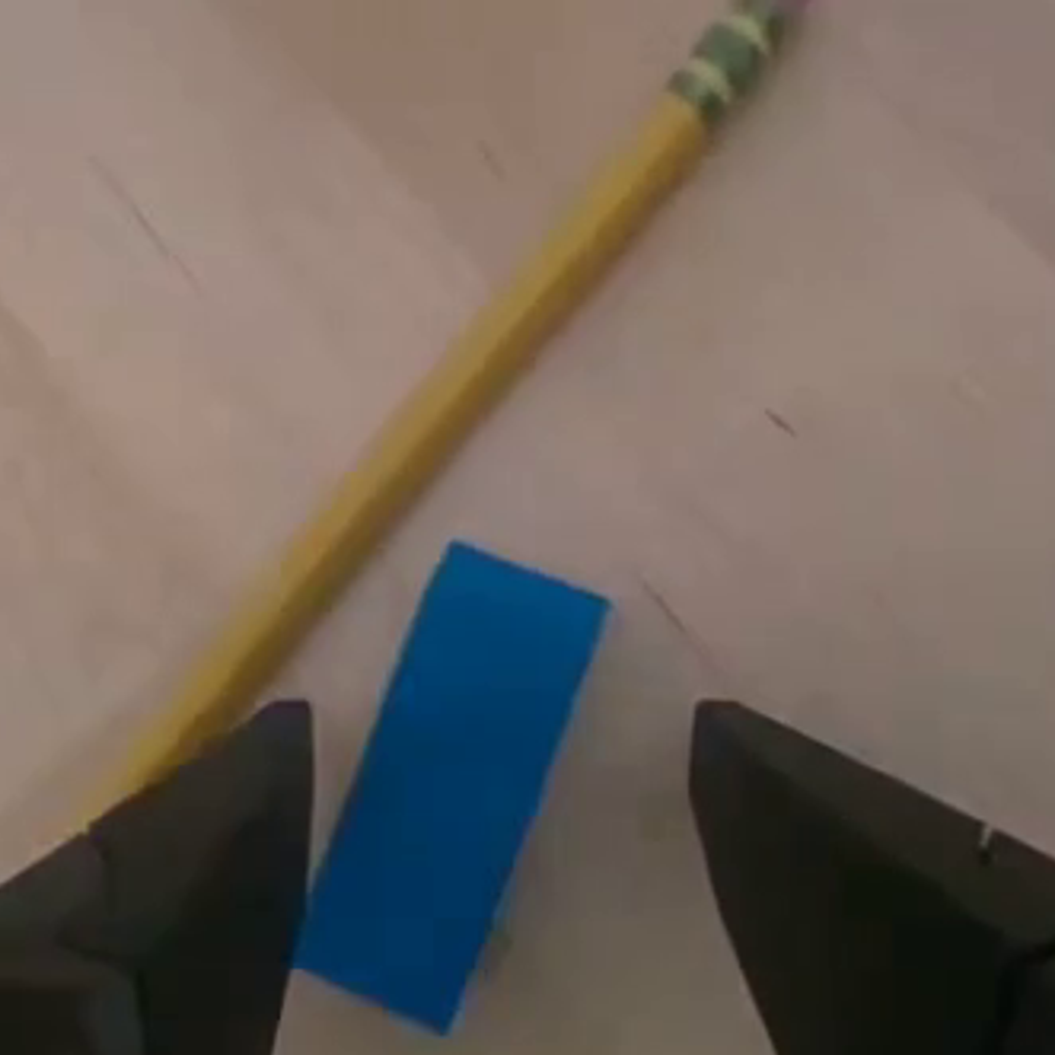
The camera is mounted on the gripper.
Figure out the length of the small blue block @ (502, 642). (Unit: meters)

0.049 meters

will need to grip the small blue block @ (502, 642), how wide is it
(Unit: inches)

0.8 inches

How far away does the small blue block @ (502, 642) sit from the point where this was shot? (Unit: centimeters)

11.5 centimeters

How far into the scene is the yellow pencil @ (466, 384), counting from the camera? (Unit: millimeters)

121 millimeters

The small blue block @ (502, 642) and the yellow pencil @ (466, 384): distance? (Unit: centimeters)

3.0 centimeters

